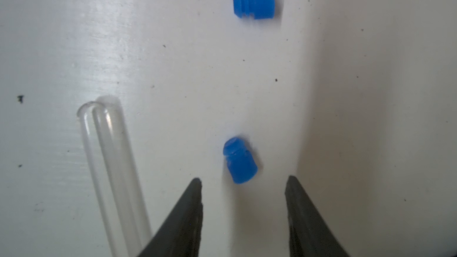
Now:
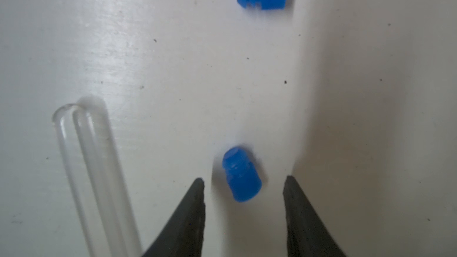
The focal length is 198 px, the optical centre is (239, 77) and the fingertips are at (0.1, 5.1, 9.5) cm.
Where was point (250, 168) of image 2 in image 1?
[247, 155]
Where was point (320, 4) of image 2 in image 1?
[304, 13]
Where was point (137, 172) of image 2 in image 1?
[148, 162]
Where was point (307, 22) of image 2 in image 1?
[293, 28]
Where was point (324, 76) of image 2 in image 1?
[310, 75]
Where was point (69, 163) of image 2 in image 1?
[91, 154]
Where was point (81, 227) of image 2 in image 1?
[97, 212]
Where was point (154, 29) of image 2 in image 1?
[164, 36]
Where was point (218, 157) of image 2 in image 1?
[219, 146]
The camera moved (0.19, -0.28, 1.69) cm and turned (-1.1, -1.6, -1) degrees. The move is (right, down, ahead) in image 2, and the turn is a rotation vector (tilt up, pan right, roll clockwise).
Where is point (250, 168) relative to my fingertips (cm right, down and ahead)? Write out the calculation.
Same point in image 1: (247, 155)
Lens distortion: small
With the camera's turn undone = (247, 155) rotated by (1.1, 1.6, 1) degrees = (251, 151)
Shift in y = 151 − 168 = -17 px
Pixels from centre = 151 − 77 = 74 px
Depth = (focal length × move down − pixels from centre × move ahead) ÷ shift = (198 × (-0.28) − 74 × 1.69) ÷ (-17) = (-55.44 − 125.06) ÷ (-17) = -180.5 ÷ (-17) = 10.6 cm
Right of the camera ≈ 0.6 cm
Down from the camera ≈ 4.5 cm
Offset = (right, down, depth) − fingertips = (0.6, 4.5, 10.6) − (0.1, 5.1, 9.5) = (0.5, -0.6, 1.1) cm
Between the fingers? maybe
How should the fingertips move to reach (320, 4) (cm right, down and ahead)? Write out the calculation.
Same point in image 1: (304, 13)
Lens distortion: small
With the camera's turn undone = (304, 13) rotated by (1.1, 1.6, 1) degrees = (312, 9)
Shift in x = 312 − 320 = -8 px, too small to triangulate
Estimated depth ≈ 10.1 cm
Right of the camera ≈ 4.1 cm
Down from the camera ≈ -3.5 cm
Offset = (right, down, depth) − fingertips = (4.1, -3.5, 10.1) − (0.1, 5.1, 9.5) = (4.0, -8.6, 0.6) cm
Between the fingers? no
